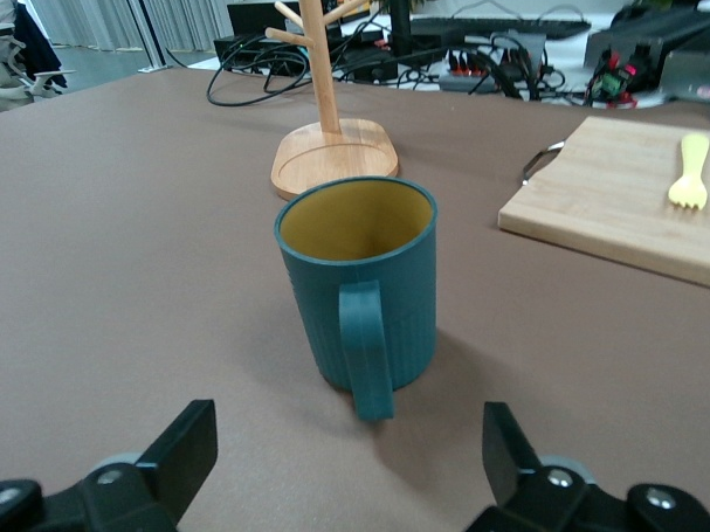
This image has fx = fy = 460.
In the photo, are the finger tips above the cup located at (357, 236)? No.
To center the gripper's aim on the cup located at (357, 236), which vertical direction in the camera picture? The gripper, to aim squarely at the cup, must move in the image up.
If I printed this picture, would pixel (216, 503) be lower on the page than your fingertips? Yes.
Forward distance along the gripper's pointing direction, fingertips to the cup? The cup lies ahead of the gripper tips, along the gripper axis, by 118 millimetres.
